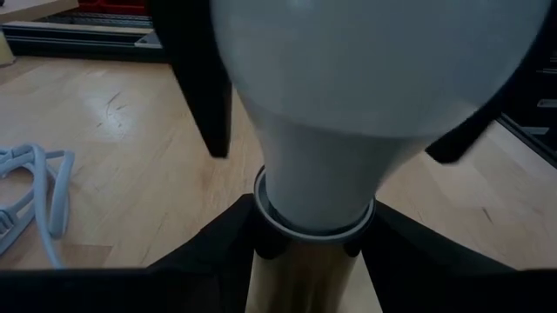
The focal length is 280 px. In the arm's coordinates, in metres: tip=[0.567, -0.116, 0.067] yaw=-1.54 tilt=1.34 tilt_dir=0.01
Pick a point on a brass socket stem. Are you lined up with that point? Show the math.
Brass socket stem: pixel (304, 283)
Spot straight below the gripper: (290, 296)
Error right in the picture ≈ -0.001 m
Error up in the picture ≈ -0.027 m (measured parallel to the ground, though from here the point appears above the landing spot)
Picture right, in the arm's axes = (cos(yaw), sin(yaw)) = (cos(-1.54), sin(-1.54)) = (0.031, -1.000)
Picture up, in the arm's axes = (-sin(yaw), cos(yaw)) = (1.000, 0.031)
Move = error right · picture right + error up · picture up = -0.001 · (0.031, -1.000) + (-0.027) · (1.000, 0.031) = (-0.027, 0.000) m
New position = tip + move = (0.567, -0.116) + (-0.027, 0.000) = (0.540, -0.116) m
Length of the move = √((-0.027)² + 0.000²) = 0.027 m
Lined up (within 0.02 m)? 0.027 ≥ 0.02, so no
